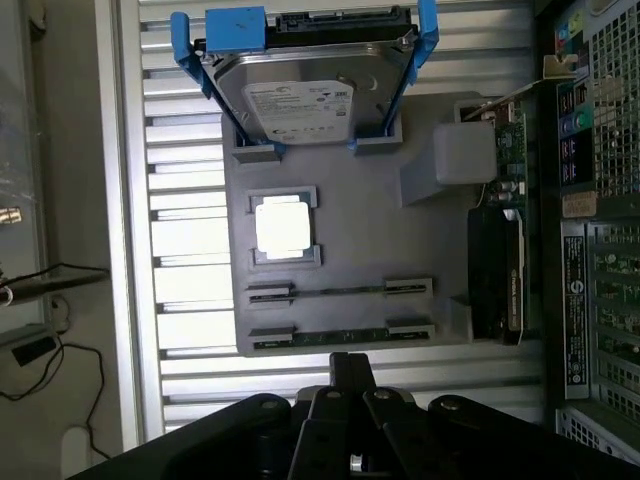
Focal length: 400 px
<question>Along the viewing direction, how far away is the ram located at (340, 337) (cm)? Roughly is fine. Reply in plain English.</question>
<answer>The distance between the lens and the ram located at (340, 337) is 31cm.</answer>
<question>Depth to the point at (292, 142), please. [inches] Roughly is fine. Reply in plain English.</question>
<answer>From the lens, the point at (292, 142) is about 12in away.</answer>
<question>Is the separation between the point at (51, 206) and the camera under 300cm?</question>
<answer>yep</answer>
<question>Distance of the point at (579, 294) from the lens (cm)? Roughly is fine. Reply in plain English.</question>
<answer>The camera is separated from the point at (579, 294) by 31cm.</answer>
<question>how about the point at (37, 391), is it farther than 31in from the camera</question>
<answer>yep</answer>
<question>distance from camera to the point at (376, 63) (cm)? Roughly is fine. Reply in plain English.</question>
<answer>Relative to the camera, the point at (376, 63) sits at a depth of 19cm.</answer>
